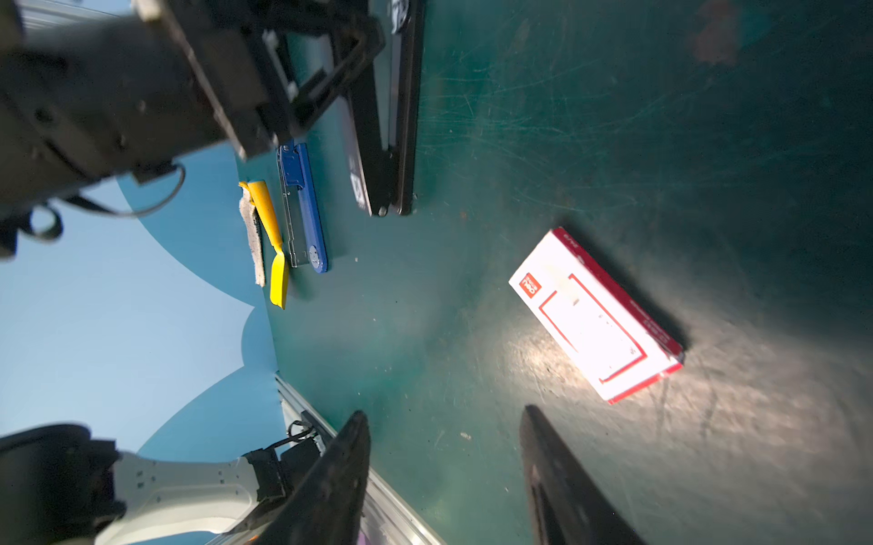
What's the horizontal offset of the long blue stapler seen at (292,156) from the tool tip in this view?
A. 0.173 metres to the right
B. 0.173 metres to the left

B

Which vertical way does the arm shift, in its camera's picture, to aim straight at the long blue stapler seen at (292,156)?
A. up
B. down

A

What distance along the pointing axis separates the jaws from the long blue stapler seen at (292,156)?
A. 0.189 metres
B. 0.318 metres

B

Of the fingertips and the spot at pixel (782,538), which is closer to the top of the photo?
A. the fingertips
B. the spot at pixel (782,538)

A

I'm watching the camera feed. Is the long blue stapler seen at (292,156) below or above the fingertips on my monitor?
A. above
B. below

A

